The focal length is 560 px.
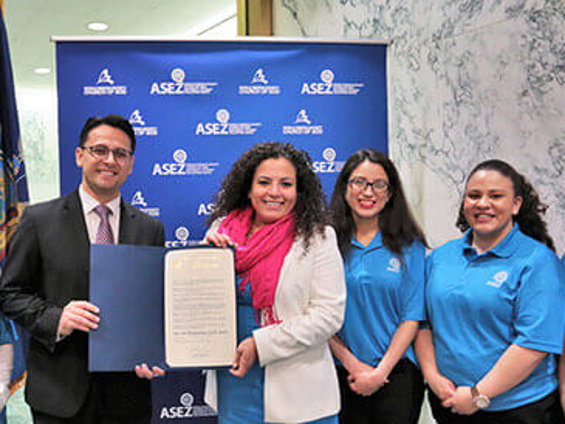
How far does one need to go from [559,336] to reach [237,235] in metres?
1.10

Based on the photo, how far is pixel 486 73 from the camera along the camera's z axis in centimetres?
291

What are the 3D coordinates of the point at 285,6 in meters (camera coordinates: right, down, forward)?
(-0.01, -1.32, 3.87)

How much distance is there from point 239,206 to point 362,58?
4.29ft

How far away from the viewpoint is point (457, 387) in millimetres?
2063

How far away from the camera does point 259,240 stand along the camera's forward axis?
1.98 metres

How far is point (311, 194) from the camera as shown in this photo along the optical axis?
2.08m

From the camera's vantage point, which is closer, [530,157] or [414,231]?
[414,231]

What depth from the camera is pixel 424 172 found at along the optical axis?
10.5ft

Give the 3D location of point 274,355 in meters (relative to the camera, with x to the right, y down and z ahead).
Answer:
(-0.03, 0.48, 1.85)

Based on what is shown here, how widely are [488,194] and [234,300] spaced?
0.94 metres

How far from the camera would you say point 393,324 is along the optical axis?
2190mm

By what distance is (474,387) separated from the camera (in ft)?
6.60

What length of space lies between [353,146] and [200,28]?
342cm

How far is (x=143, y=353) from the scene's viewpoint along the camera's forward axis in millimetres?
1821

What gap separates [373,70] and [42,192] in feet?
17.8

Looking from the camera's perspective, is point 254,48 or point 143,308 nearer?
point 143,308

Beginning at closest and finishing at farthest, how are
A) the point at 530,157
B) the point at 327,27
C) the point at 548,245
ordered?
the point at 548,245
the point at 530,157
the point at 327,27

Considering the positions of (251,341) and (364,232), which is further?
(364,232)

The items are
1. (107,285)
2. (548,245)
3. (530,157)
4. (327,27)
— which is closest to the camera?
(107,285)

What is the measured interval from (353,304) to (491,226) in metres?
0.54

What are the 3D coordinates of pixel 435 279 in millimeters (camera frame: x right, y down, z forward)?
(549, 257, 2159)

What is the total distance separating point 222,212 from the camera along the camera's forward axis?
84.9 inches
